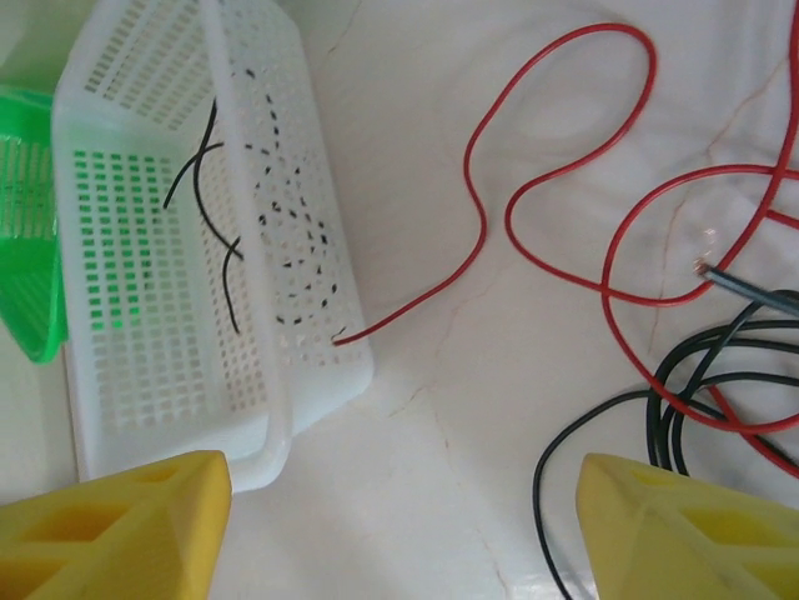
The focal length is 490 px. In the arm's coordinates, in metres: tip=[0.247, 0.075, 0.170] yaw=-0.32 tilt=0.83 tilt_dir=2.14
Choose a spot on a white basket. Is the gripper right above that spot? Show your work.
White basket: at (167, 381)
Spot straight below the gripper: (635, 382)
Error right in the image ≈ -0.351 m
Error up in the image ≈ -0.030 m
Image right, in the arm's axes = (cos(yaw), sin(yaw)) = (cos(-0.32), sin(-0.32)) = (0.949, -0.315)
Image up, in the arm's axes = (-sin(yaw), cos(yaw)) = (0.315, 0.949)
Move = error right * image right + error up * image up = -0.351 * (0.949, -0.315) + (-0.030) * (0.315, 0.949) = (-0.343, 0.082) m
New position = tip + move = (0.247, 0.075) + (-0.343, 0.082) = (-0.096, 0.157) m
Distance to move = sqrt((-0.343)^2 + 0.082^2) = 0.353 m
Lined up (within 0.02 m)? 0.353 >= 0.02, so no
